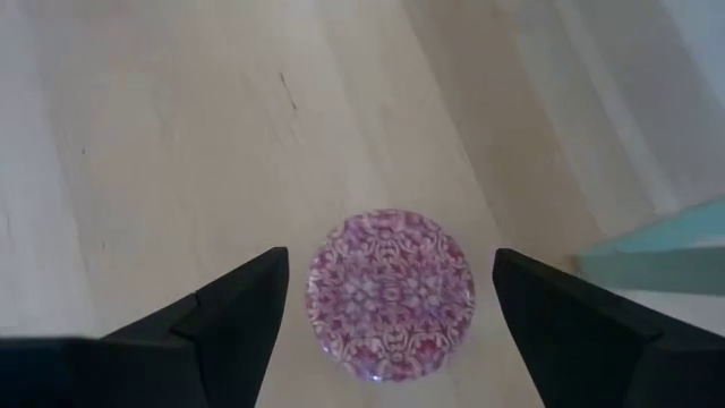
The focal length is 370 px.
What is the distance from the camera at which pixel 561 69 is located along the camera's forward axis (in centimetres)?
19.7

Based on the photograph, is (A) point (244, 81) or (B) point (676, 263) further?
(A) point (244, 81)

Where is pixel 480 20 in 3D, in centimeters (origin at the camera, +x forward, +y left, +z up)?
(20.0, -6.6, 9.9)

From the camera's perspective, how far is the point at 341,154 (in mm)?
181

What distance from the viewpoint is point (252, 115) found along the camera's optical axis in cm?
18.3

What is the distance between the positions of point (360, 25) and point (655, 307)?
0.204 metres

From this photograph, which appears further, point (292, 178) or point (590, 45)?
point (590, 45)

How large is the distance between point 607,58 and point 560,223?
0.326 ft

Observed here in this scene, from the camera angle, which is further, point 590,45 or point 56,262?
point 590,45

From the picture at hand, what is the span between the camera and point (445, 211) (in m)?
0.179

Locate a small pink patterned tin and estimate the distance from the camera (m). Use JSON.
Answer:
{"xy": [389, 291], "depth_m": 0.133}

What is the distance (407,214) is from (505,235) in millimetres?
67

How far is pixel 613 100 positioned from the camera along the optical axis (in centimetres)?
19.6

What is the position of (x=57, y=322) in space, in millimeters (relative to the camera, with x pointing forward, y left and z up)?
(160, 134, -53)

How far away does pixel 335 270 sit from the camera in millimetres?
135

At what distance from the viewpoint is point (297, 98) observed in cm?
18.6

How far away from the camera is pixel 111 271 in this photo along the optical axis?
0.542 ft

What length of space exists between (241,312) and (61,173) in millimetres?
157
